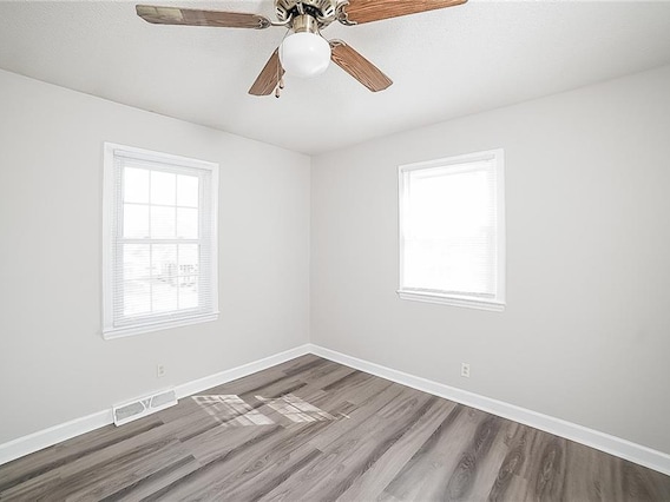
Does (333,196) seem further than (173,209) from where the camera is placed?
Yes

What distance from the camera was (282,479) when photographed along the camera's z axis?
6.56ft

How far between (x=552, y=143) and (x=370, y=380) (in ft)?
8.96

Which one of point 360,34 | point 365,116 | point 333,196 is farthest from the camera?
point 333,196

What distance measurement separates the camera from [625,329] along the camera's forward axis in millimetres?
2233

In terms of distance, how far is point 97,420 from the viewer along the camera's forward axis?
246cm

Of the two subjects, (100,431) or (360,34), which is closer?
(360,34)

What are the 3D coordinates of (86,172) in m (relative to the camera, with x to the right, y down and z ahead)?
(-1.94, -0.61, 2.44)

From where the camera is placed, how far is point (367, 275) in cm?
366

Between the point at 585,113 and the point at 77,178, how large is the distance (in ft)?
12.6

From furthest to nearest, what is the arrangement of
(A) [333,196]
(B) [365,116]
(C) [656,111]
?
1. (A) [333,196]
2. (B) [365,116]
3. (C) [656,111]

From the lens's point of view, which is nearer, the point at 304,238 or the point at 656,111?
the point at 656,111

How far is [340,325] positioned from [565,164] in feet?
8.97

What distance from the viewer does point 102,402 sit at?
2.52 metres

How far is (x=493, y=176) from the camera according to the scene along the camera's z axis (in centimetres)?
279

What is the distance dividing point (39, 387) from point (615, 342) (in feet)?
13.4

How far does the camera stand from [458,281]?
3.01 m

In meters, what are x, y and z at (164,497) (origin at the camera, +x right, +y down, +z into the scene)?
(-0.99, 1.43, 1.82)

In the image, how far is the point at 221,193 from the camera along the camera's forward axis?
10.8 ft

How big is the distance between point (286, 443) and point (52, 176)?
2.61m

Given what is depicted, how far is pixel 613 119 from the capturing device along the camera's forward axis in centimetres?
227

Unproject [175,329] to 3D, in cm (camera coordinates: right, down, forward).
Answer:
(-151, 74, 296)

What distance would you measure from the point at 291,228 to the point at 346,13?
2861mm
